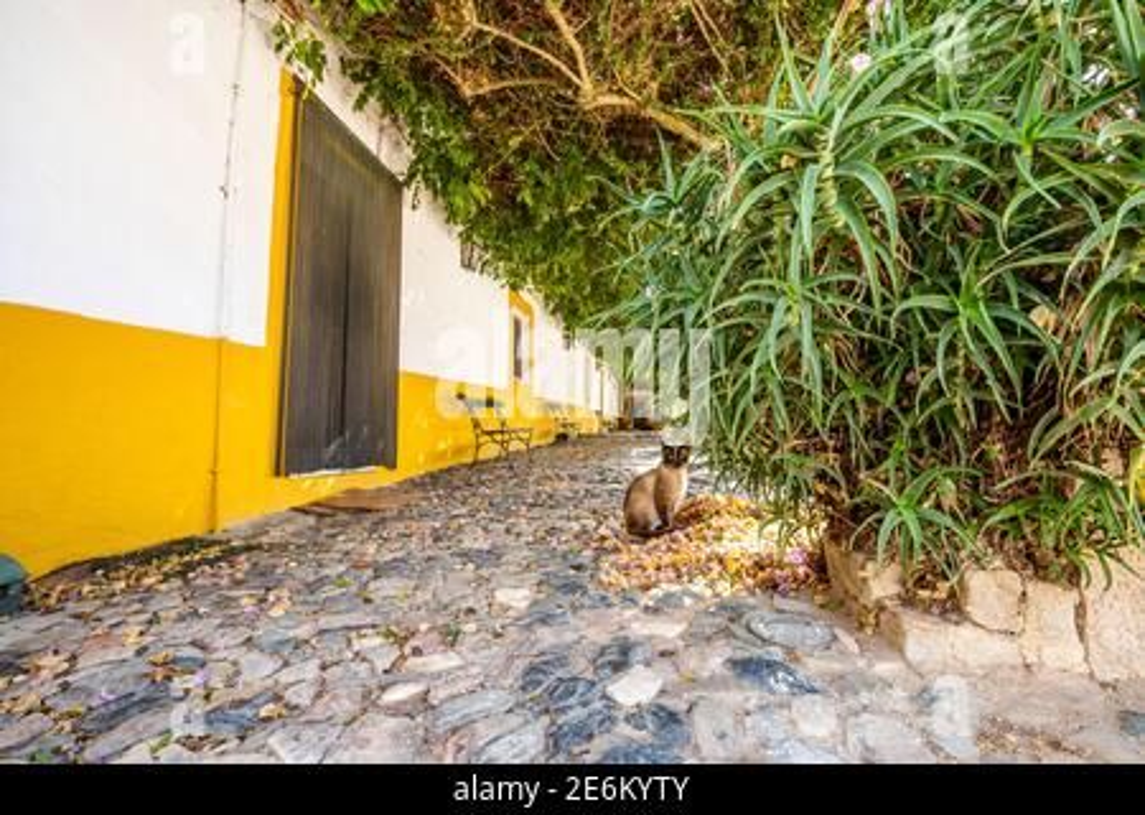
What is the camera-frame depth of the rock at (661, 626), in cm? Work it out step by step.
Edges: (630, 623), (685, 630)
Actual size parallel to the image plane ≈ 18.9 cm
Size in the image = √((685 − 630)² + (630 − 623)²) = 55 px
Focal length ≈ 560 px
Depth = focal length × actual size ÷ size in the image = 560 × 18.9 ÷ 55 = 192.4 cm
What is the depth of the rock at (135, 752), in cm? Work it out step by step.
Edges: (109, 762), (154, 761)
Actual size parallel to the image plane ≈ 10.1 cm
Size in the image = √((154 − 109)² + (762 − 761)²) = 45 px
Depth = focal length × actual size ÷ size in the image = 560 × 10.1 ÷ 45 = 125.7 cm
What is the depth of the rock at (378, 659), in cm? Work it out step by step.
Edges: (359, 654), (401, 654)
Actual size parallel to the image plane ≈ 13.1 cm
Size in the image = 401 − 359 = 42 px
Depth = focal length × actual size ÷ size in the image = 560 × 13.1 ÷ 42 = 174.7 cm
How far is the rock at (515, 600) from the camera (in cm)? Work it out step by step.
Edges: (492, 599), (532, 599)
Actual size parallel to the image plane ≈ 16.0 cm
Size in the image = 532 − 492 = 40 px
Depth = focal length × actual size ÷ size in the image = 560 × 16.0 ÷ 40 = 224.0 cm
